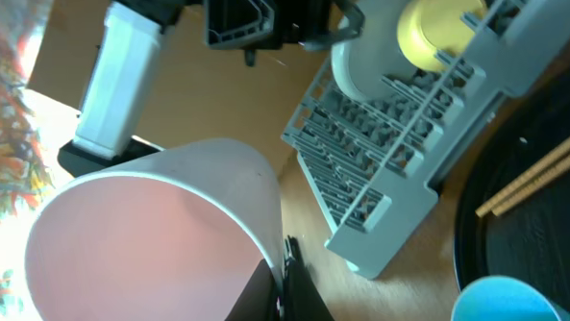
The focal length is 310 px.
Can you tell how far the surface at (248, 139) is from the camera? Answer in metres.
0.965
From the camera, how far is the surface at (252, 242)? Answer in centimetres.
15.2
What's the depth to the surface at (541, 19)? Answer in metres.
0.353
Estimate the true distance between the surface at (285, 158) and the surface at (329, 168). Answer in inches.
12.8
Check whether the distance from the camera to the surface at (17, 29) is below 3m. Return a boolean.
True
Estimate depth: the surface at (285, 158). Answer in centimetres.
100.8
